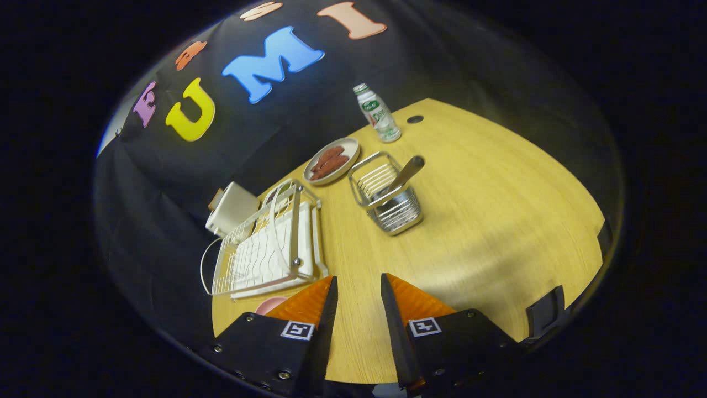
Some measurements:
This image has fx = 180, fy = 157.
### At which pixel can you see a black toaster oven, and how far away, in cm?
Can't see any black toaster oven

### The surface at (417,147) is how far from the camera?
38.4 centimeters

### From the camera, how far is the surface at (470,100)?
53.3 centimeters

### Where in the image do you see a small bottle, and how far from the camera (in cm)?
(378,113), 36.9 centimeters

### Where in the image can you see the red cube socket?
Not in the image

